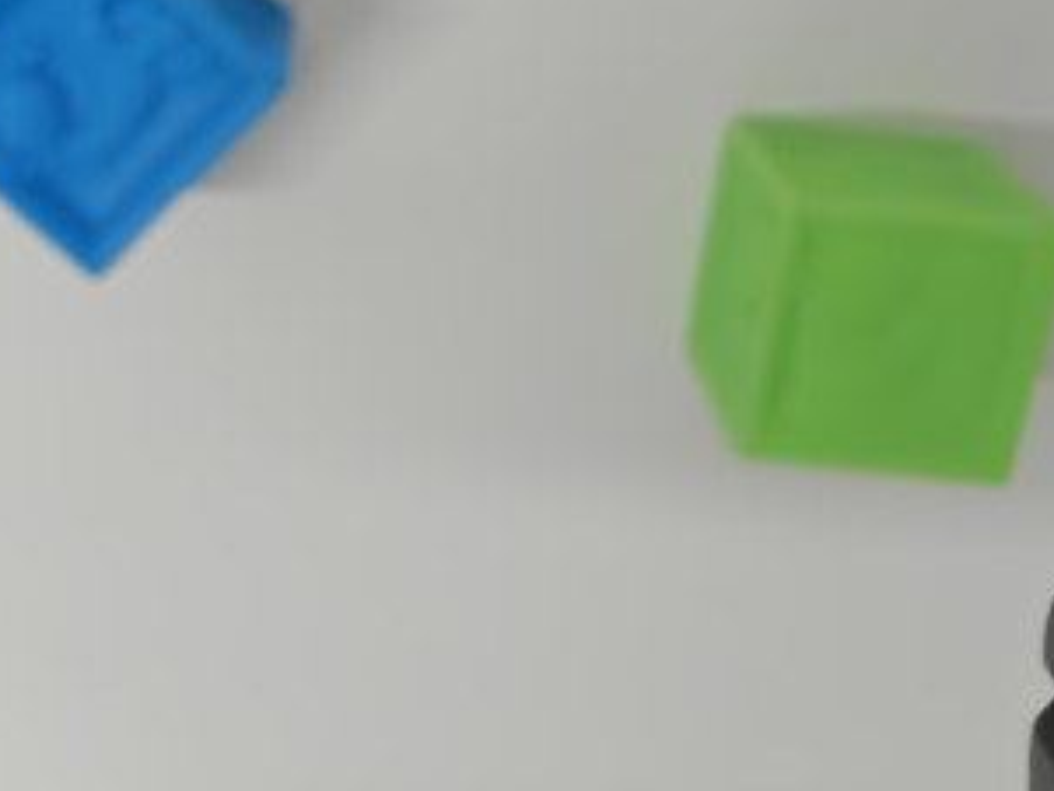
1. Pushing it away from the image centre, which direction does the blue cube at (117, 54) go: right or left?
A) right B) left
B
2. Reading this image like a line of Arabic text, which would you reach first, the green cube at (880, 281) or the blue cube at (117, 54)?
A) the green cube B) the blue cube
A
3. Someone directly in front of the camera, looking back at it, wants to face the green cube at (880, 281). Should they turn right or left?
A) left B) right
A
